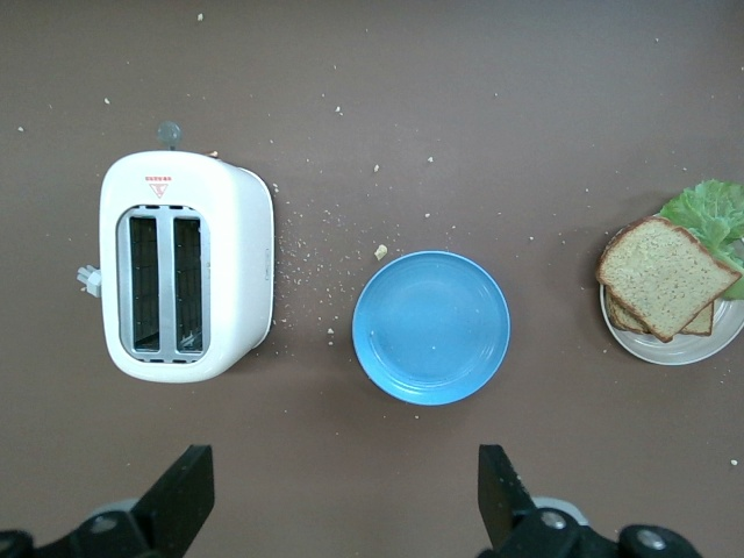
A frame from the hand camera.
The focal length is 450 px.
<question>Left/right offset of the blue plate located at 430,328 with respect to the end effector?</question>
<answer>Right 8.0 centimetres.</answer>
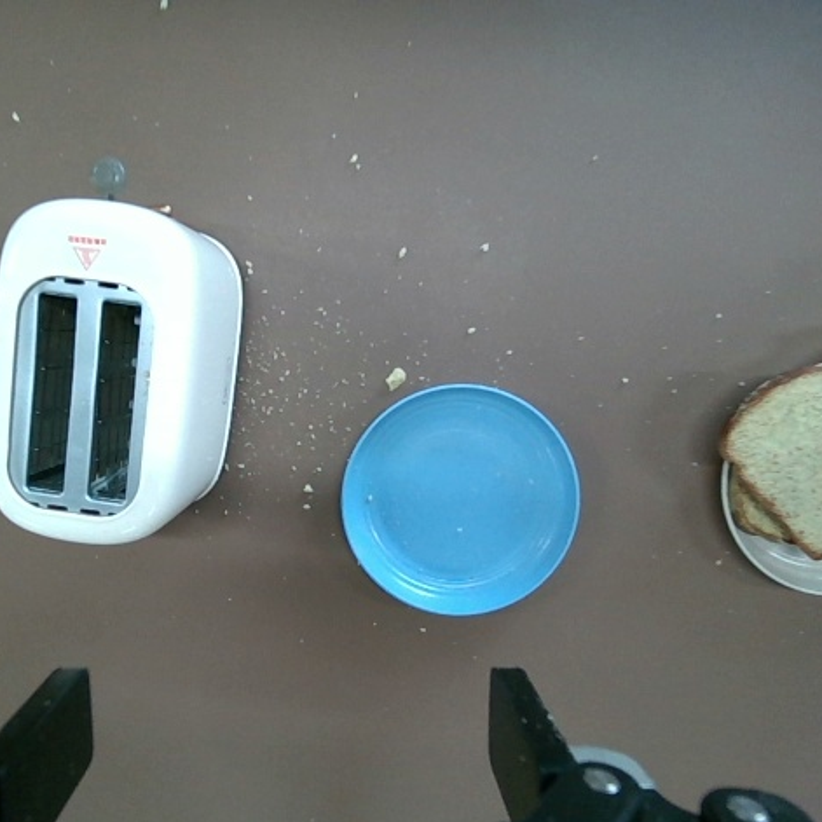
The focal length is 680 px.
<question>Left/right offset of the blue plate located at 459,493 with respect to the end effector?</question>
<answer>Right 11.6 centimetres.</answer>
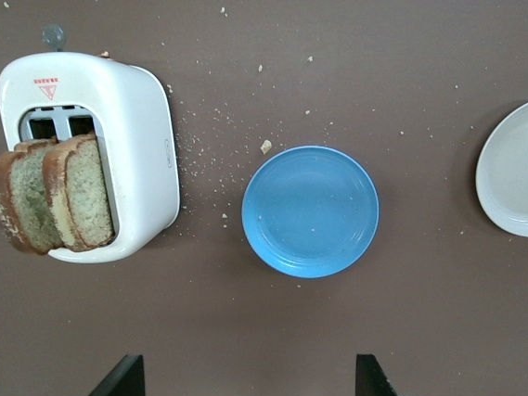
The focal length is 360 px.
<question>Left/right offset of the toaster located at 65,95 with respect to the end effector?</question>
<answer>Left 19.6 centimetres.</answer>
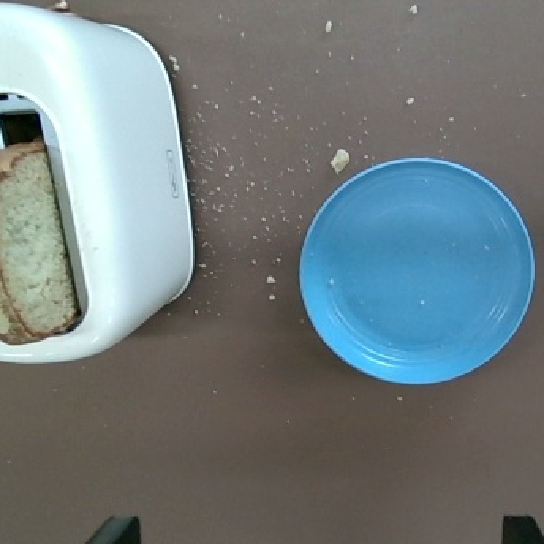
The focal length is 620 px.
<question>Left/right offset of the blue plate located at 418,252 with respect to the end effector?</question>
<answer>Right 5.8 centimetres.</answer>
